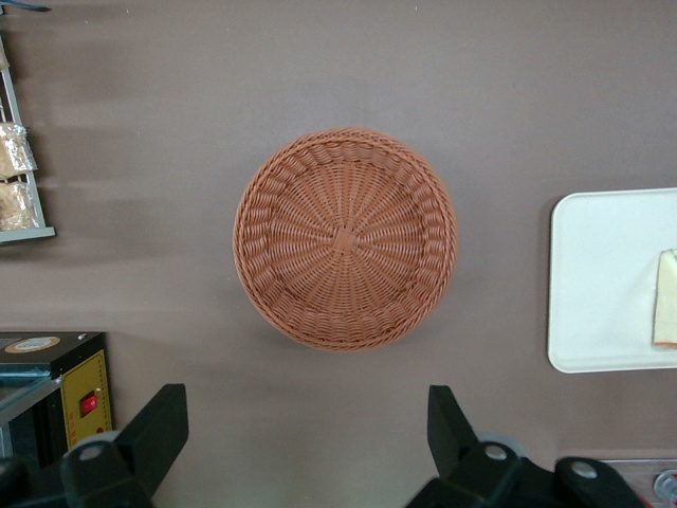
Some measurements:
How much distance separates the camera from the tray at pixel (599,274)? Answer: 59.4 centimeters
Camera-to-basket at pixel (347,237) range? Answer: 57.7 centimeters
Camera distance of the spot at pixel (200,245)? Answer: 59.5 centimeters
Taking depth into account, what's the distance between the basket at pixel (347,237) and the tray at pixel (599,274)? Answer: 37.1 centimeters
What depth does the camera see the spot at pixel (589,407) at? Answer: 62.7 centimeters
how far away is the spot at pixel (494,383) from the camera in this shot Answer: 62.3 centimeters
